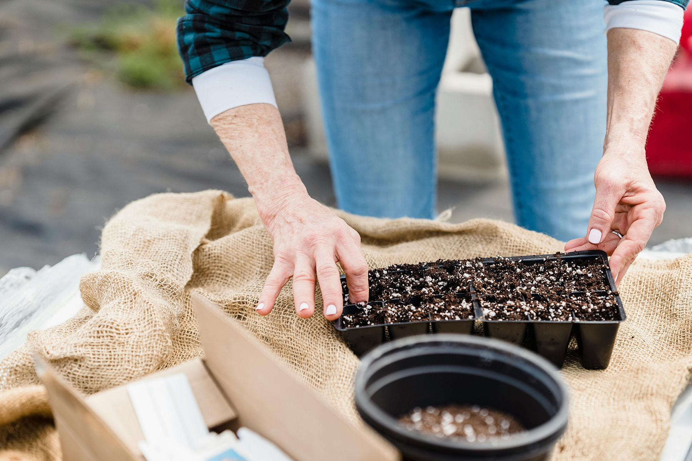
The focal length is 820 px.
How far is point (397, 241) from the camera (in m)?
0.99
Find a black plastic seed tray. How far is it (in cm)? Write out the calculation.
Pixel: (511, 329)
Opposite edges: (336, 329), (622, 320)
Span in pixels = sqrt((622 - 336)^2 + (329 - 320)^2) = 286 px
True span: about 26.5 cm
Distance = focal length * true span / span in pixels = 820 * 26.5 / 286 = 76.0 cm
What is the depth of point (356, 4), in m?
1.03
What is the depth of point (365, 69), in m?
1.07
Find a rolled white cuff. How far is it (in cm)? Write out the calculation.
Pixel: (233, 86)
Opposite edges: (197, 95), (269, 78)
Span in pixels = sqrt((269 - 197)^2 + (95 - 78)^2) = 74 px
True span: about 8.1 cm
Distance = focal length * true span / span in pixels = 820 * 8.1 / 74 = 89.8 cm
